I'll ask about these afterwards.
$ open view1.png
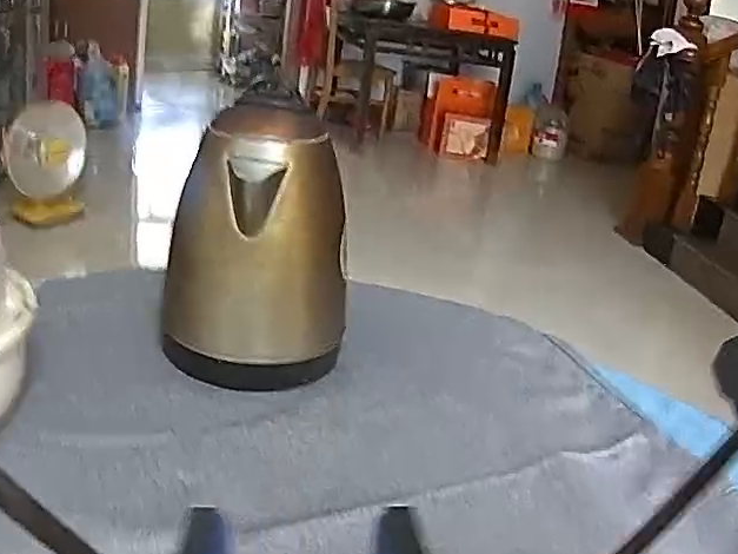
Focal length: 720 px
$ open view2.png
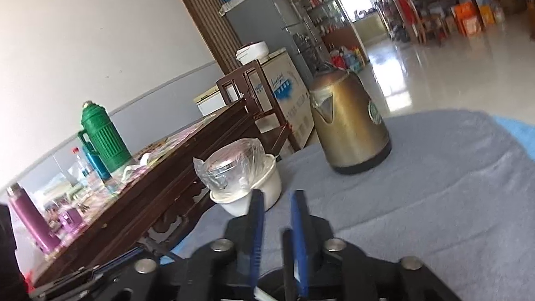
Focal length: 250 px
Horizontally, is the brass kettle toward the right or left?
right

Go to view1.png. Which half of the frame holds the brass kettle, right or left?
left

